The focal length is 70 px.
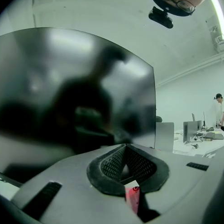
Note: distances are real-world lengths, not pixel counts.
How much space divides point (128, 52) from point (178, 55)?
3187 mm

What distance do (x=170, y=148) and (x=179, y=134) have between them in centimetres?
106.1

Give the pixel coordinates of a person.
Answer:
[223, 114]

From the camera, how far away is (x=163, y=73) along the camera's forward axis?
2.461m

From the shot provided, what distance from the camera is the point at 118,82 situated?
0.149 metres

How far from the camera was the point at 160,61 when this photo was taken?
192.1cm

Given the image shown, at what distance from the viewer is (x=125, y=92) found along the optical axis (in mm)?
154

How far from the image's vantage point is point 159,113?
106.02 inches

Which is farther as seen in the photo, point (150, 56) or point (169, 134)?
point (150, 56)

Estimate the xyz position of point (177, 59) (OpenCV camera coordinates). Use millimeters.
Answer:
(2435, -2122, 1477)

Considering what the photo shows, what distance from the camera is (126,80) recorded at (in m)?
0.155

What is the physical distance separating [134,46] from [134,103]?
2738 millimetres

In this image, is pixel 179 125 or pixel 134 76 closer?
pixel 134 76

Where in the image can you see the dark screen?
[66,94]

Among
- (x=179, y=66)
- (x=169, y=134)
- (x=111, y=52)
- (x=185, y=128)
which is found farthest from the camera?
(x=179, y=66)

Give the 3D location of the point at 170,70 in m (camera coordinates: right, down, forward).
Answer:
(2.642, -1.982, 2.182)

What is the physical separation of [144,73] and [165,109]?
3185mm

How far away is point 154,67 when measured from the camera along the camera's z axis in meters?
2.314

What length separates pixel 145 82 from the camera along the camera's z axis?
178 mm
